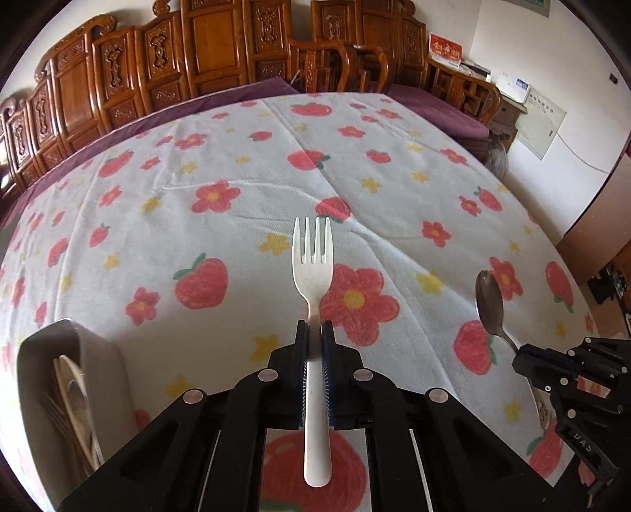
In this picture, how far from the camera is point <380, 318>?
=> About 7.1in.
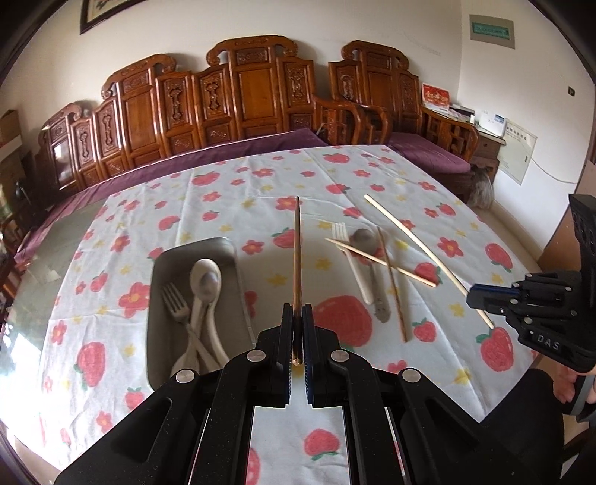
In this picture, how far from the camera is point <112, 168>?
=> About 39.5in.
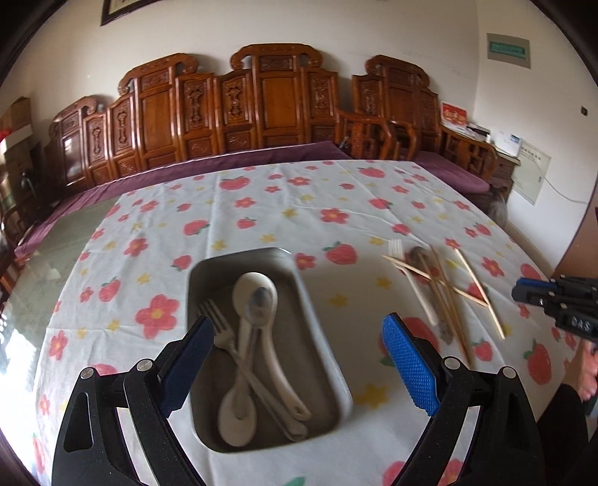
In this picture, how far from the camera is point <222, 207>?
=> About 17.8in.
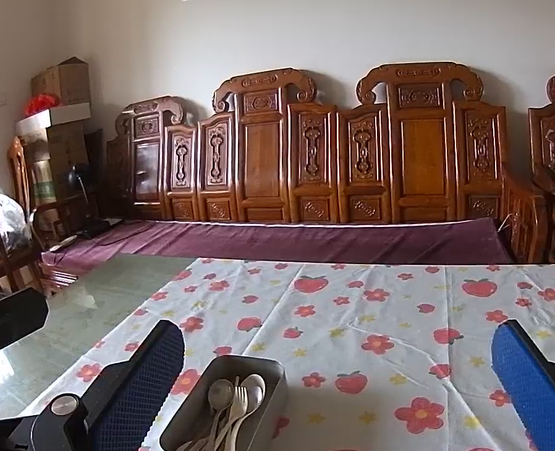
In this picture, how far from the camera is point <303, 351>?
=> About 25.5in.
